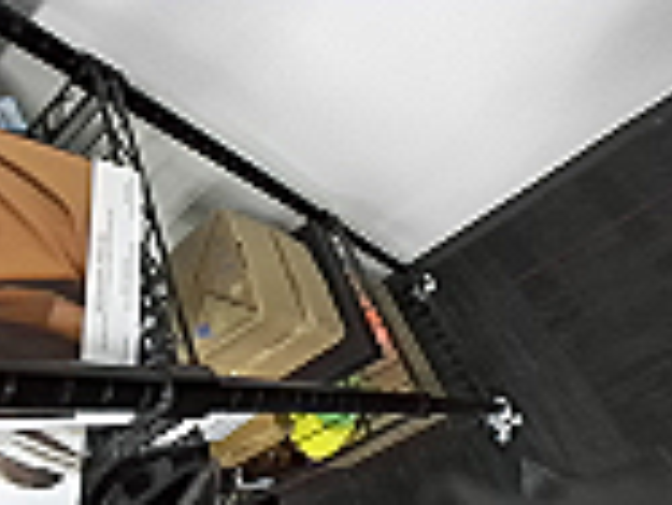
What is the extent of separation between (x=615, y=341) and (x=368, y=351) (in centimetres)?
63.3

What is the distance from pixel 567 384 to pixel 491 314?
8.68 inches

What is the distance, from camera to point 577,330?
1.091m

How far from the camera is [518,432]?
1083 mm

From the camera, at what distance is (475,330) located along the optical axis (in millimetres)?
1194

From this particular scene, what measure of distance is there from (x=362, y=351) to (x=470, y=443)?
0.551 m

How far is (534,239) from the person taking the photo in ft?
3.925

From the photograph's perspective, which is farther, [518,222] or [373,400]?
[518,222]

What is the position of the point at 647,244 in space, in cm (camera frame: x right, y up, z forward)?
(67.9, 1.7, 107.8)

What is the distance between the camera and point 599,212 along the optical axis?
114.5cm

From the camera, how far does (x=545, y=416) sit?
1068 mm

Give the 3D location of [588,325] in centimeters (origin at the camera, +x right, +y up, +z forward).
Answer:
(55.7, -16.2, 108.3)

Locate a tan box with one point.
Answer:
(255,298)

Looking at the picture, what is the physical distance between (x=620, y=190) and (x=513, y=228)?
243 mm

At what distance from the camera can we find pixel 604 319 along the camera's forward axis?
1.071 metres

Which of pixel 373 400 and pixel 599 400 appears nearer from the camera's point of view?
pixel 373 400

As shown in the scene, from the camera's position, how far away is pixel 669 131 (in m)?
1.126
